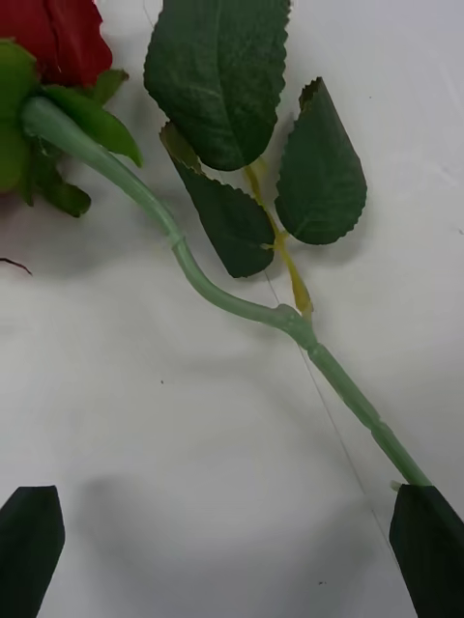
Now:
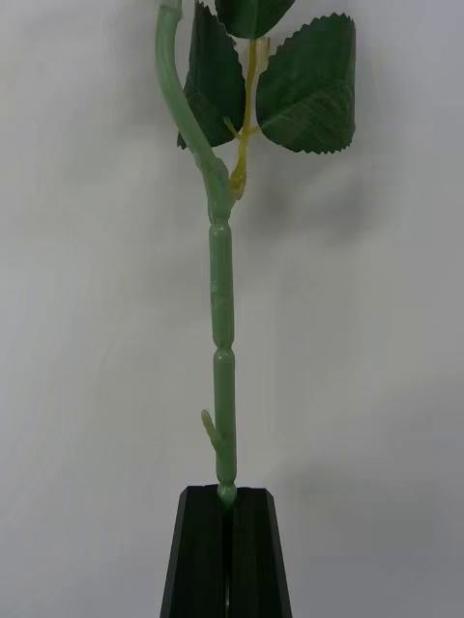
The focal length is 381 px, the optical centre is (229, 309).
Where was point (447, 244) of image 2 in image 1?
out of view
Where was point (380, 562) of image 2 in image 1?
out of view
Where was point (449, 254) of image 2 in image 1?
out of view
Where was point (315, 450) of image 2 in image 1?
out of view
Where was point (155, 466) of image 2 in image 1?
out of view
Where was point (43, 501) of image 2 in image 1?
out of view
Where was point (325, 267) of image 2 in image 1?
out of view
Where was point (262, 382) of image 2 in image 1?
out of view
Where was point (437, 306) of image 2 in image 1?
out of view
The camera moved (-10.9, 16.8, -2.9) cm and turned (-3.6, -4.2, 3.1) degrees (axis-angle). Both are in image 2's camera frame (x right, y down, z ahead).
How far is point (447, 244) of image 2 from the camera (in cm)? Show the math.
Same point in image 1: out of view, so can't triangulate
Depth ≈ 15.2 cm
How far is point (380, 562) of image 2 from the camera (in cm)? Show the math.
Same point in image 1: out of view, so can't triangulate
Depth ≈ 15.3 cm
